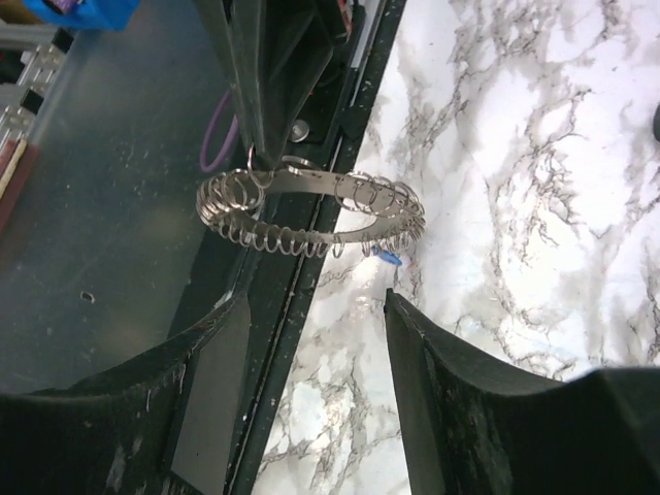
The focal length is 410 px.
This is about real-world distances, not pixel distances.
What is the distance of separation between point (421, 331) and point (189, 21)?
659mm

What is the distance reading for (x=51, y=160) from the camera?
59.6cm

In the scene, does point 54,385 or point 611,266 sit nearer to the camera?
point 611,266

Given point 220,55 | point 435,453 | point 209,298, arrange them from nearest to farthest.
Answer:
point 435,453 → point 220,55 → point 209,298

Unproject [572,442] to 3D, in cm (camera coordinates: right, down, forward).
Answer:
(2.4, 2.0, 4.1)

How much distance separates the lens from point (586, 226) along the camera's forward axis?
37.3cm

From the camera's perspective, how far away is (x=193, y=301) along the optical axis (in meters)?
0.46

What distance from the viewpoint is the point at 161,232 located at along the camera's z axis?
502 mm

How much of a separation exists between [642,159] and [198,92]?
52.4 cm

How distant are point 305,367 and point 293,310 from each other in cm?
6.1

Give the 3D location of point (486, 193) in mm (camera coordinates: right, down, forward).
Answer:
(155, -57, 408)

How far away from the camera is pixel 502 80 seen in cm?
43.8

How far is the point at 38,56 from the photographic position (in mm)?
664

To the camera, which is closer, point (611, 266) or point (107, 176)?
point (611, 266)

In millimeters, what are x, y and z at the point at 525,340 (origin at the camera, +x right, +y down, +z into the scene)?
(173, 82, 360)

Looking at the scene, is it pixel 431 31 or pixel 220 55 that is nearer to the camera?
pixel 220 55

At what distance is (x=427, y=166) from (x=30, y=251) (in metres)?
0.54

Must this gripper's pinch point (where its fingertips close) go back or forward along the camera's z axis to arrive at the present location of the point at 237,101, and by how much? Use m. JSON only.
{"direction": "forward", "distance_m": 0.035}

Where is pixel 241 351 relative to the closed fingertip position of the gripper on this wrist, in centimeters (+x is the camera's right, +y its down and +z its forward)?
(-2.5, 1.4, -1.3)

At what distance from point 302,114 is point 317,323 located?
0.25 metres

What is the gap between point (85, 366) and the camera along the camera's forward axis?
47.7cm

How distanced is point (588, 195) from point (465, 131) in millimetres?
136

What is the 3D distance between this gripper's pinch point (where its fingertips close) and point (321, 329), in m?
0.27

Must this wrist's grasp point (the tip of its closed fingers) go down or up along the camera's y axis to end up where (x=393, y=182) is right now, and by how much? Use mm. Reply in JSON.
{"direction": "up", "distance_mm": 93}

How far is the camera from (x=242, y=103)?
0.18 metres

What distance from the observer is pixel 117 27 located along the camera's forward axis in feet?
2.05

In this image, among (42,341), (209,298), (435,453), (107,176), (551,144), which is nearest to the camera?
(435,453)
